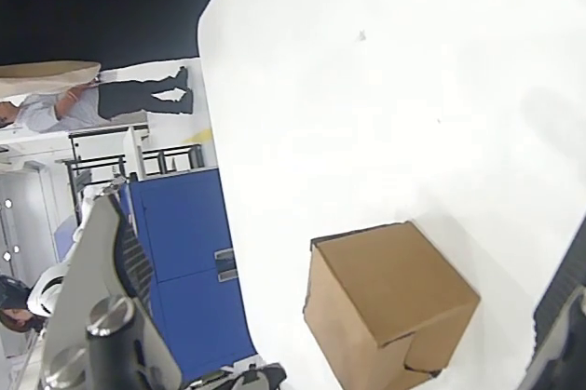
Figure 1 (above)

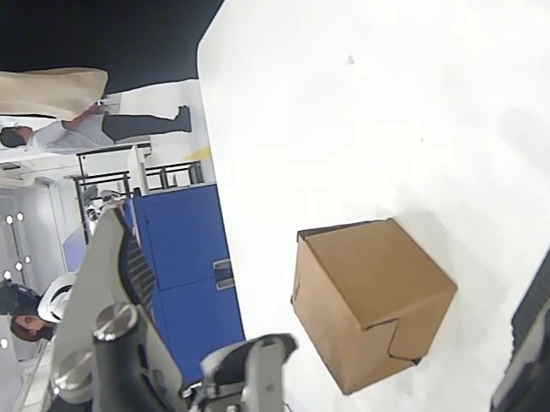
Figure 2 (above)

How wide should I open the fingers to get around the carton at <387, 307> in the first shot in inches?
4.2 inches
